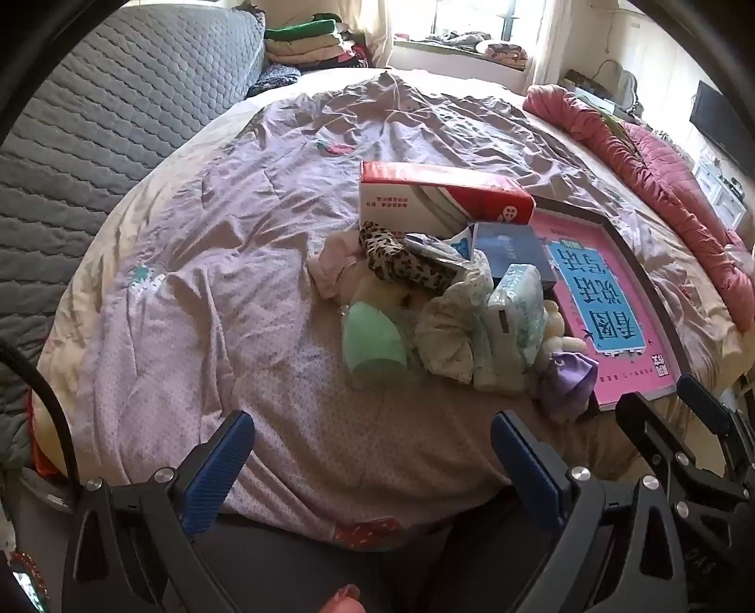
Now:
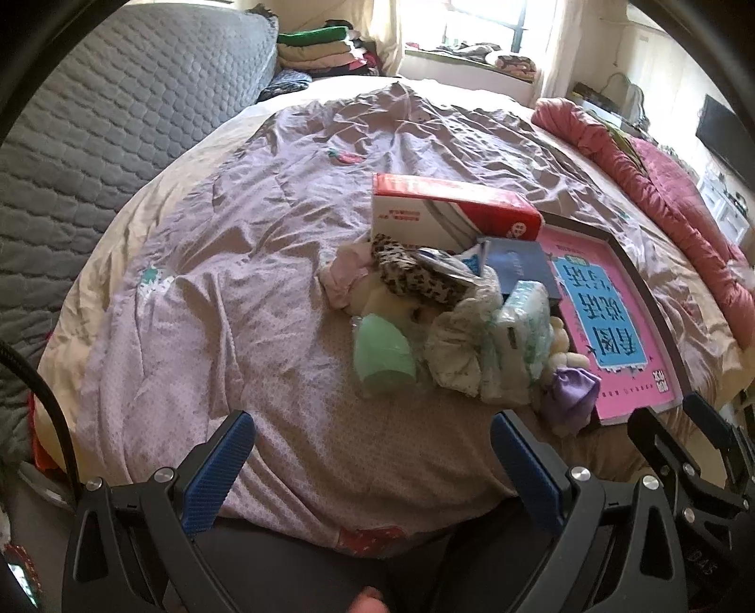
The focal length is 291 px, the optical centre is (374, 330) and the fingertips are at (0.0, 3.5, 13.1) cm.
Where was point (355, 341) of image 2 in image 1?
[343, 330]
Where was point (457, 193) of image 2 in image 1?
[446, 178]
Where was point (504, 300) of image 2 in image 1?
[495, 283]
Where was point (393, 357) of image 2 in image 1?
[383, 345]
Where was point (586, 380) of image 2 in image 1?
[583, 365]
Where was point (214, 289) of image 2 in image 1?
[205, 284]
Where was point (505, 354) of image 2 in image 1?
[497, 339]
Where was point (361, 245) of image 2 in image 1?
[349, 234]
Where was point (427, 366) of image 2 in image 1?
[417, 353]
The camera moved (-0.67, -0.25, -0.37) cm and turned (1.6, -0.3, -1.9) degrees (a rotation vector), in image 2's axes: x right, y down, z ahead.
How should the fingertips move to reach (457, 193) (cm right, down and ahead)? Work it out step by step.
Match in image 1: (446, 178)
Lens distortion: too large to triangulate
Depth by eye ≈ 25.1 cm
Right of the camera ≈ 8.0 cm
Down from the camera ≈ -13.2 cm
From the fingertips = (right, down, depth) − fingertips = (8.0, -13.2, 25.1) − (0.0, 3.5, 13.1) = (8.0, -16.7, 12.0) cm
Would the fingertips close on that exact spot? no
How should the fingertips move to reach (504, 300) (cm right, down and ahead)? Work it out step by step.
Match in image 1: (495, 283)
Lens distortion: small
Without the rotation = (495, 283) rotated by (-1.6, 0.3, 1.9) degrees = (498, 295)
Parallax in x = 498 − 504 = -6 px, too small to triangulate
Depth by eye ≈ 21.6 cm
Right of the camera ≈ 10.5 cm
Down from the camera ≈ -2.4 cm
From the fingertips = (right, down, depth) − fingertips = (10.5, -2.4, 21.6) − (0.0, 3.5, 13.1) = (10.5, -5.9, 8.5) cm
Would the fingertips close on that exact spot? no
